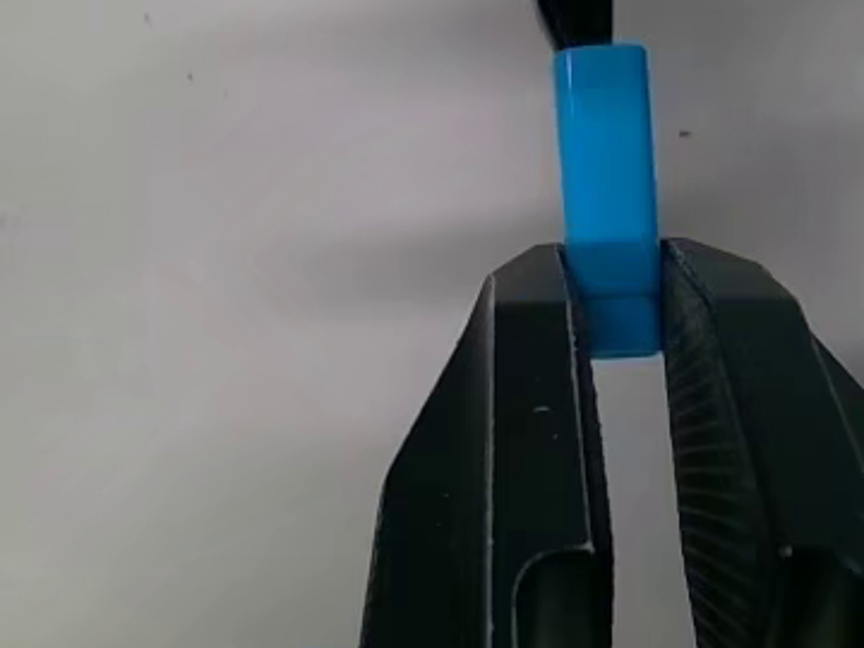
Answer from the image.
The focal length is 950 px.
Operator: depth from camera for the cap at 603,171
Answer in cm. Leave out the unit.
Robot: 9.9
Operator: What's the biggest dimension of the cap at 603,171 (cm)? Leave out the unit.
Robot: 3.3
